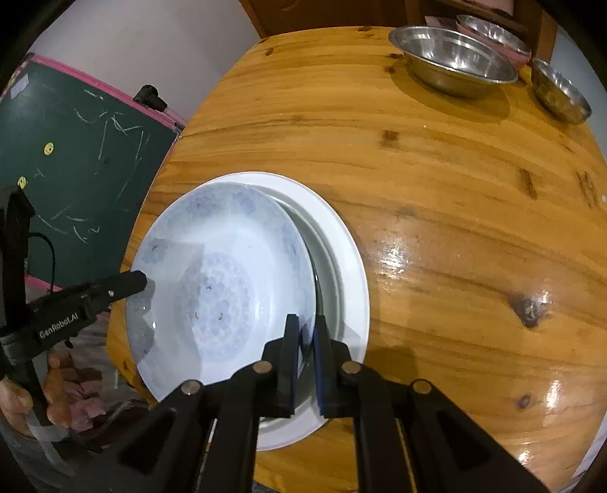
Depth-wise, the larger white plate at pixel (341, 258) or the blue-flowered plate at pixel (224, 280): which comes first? It looks like the larger white plate is nearer.
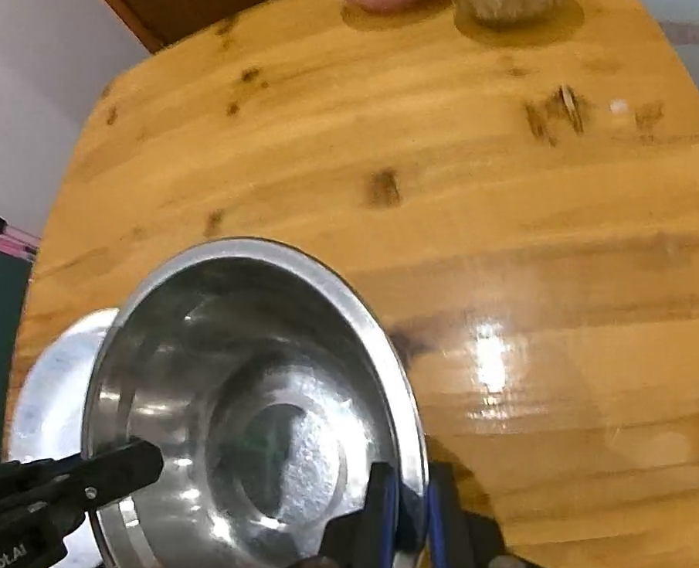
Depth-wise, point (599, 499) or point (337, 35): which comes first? It looks like point (599, 499) is nearer.
